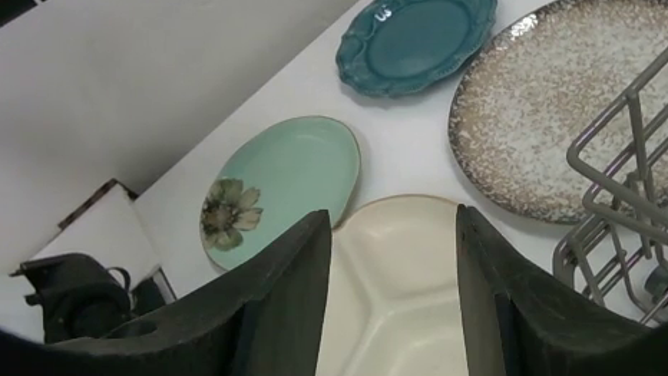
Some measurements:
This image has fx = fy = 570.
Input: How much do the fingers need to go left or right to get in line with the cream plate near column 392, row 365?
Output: Left 1.0 cm
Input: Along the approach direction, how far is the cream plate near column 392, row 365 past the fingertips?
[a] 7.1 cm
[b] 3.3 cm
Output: a
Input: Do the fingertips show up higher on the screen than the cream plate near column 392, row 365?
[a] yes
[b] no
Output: a
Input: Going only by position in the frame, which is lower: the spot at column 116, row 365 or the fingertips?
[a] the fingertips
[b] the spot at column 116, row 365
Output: b
